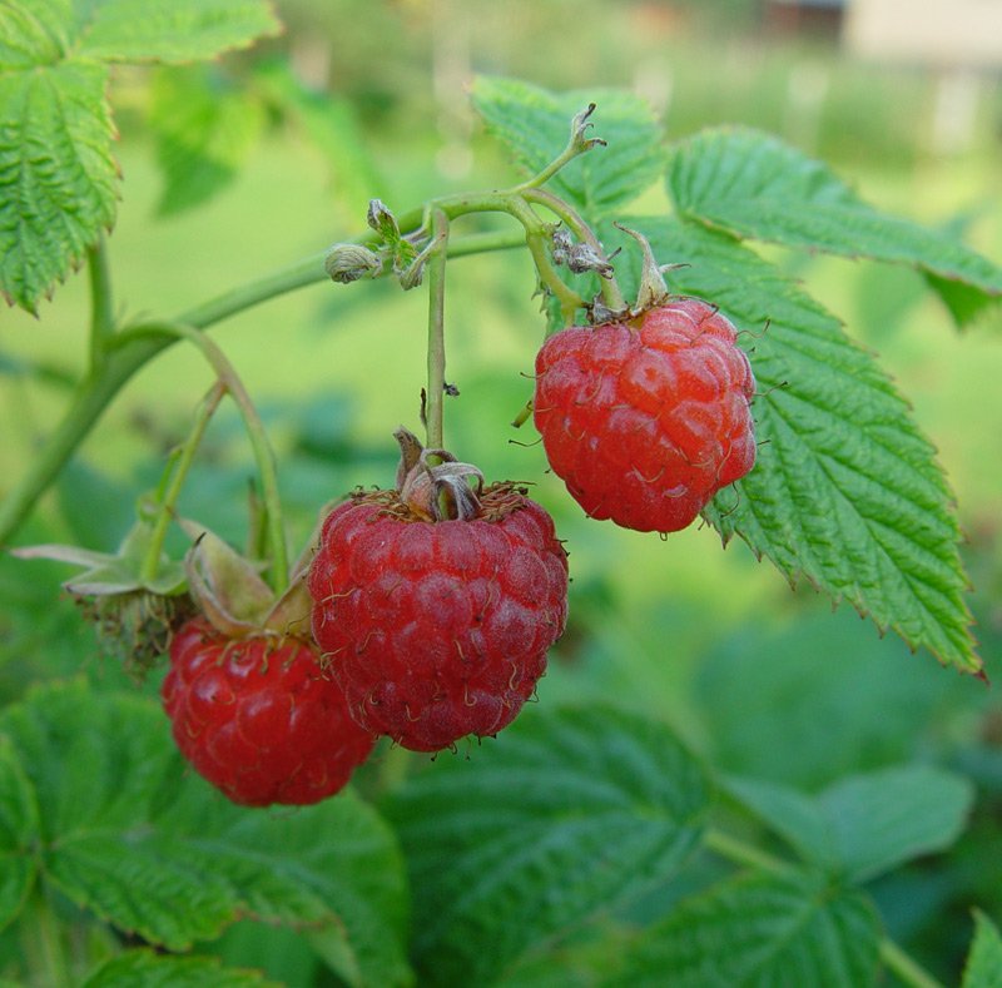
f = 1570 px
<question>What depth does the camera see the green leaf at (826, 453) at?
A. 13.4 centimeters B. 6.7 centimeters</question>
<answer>A</answer>
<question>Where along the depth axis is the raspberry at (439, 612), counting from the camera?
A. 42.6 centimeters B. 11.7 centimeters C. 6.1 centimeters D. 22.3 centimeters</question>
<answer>B</answer>
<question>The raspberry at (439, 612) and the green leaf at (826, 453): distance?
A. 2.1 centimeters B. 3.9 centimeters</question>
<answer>B</answer>
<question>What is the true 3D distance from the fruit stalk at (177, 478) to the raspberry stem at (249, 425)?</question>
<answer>0.9 centimeters</answer>
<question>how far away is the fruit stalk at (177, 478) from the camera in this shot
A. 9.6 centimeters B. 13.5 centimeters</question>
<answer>B</answer>
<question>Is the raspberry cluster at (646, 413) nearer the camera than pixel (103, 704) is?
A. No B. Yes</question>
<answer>B</answer>
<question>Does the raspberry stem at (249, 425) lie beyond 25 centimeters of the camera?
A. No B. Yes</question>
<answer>A</answer>
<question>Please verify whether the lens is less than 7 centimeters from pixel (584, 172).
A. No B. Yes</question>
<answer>A</answer>
